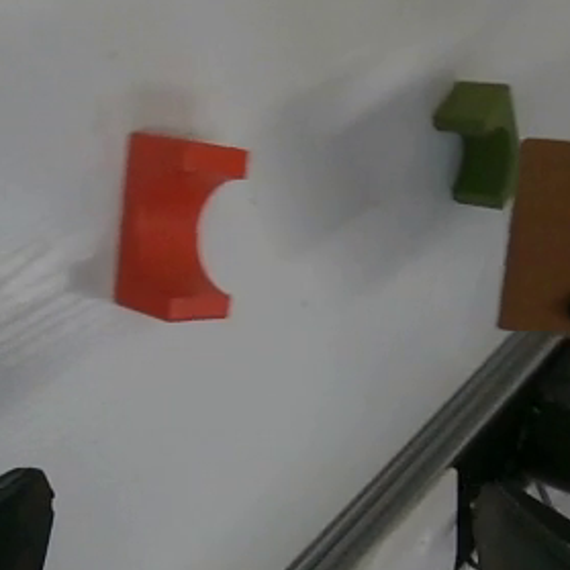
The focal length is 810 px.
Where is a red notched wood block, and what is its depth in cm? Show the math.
Position in the image: (174, 172)
Opposite edges: (167, 320), (189, 141)
Apparent size = √((189 − 167)² + (320 − 141)²) = 180 px
Actual size ≈ 5.8 cm
Depth = focal length × actual size / apparent size = 810 × 5.8 / 180 = 26.1 cm
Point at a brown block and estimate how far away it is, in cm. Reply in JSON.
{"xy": [564, 227], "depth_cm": 23.0}
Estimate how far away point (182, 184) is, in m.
0.270
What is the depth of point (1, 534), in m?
0.126
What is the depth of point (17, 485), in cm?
13.6
